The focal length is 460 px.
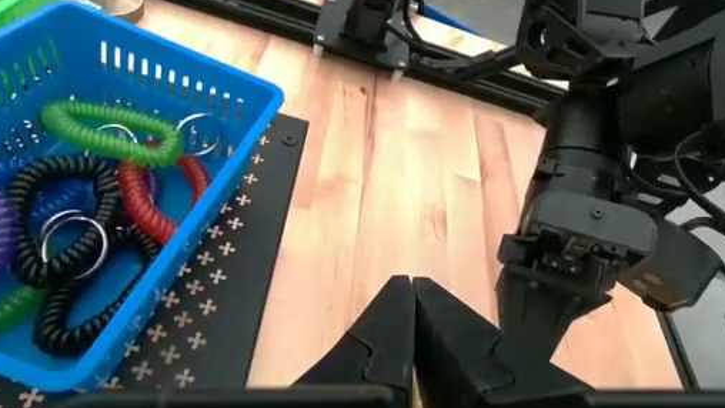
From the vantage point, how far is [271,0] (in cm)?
61.9

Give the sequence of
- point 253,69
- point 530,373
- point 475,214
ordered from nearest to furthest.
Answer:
point 530,373, point 475,214, point 253,69

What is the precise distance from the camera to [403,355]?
0.067 metres

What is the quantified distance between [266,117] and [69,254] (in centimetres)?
9.4

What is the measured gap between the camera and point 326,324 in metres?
0.362

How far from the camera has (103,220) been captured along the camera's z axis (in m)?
0.187

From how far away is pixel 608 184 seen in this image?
0.280m

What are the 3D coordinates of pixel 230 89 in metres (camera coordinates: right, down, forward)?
(-0.063, -0.055, 0.223)

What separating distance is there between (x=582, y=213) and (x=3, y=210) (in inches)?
9.43

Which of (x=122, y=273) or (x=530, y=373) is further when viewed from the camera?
(x=122, y=273)

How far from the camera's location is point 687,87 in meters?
0.247

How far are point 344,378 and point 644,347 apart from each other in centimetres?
48.7

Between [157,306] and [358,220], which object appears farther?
[358,220]

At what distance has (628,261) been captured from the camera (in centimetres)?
22.4

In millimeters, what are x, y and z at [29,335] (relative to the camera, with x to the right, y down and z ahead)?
(-125, 50, 172)

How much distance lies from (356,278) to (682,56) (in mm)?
275

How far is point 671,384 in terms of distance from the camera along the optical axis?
421 millimetres

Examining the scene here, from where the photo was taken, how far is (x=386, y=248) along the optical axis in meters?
0.428

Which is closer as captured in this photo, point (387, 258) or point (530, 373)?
point (530, 373)

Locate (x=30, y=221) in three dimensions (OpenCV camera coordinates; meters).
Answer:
(-0.128, 0.007, 0.178)

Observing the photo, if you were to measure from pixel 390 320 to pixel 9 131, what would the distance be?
209 millimetres

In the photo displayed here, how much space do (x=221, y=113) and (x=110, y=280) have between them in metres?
0.093

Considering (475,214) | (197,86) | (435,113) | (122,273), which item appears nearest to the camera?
(122,273)
